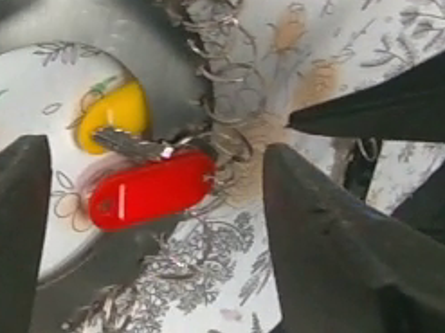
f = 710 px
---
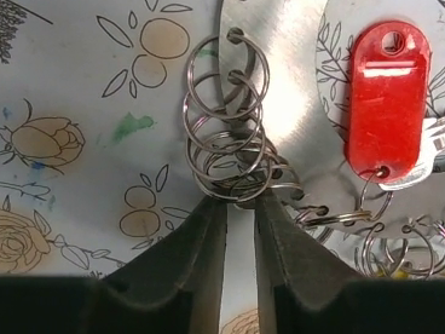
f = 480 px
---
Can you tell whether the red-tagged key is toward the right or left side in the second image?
Right.
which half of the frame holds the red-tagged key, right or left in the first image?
Left.
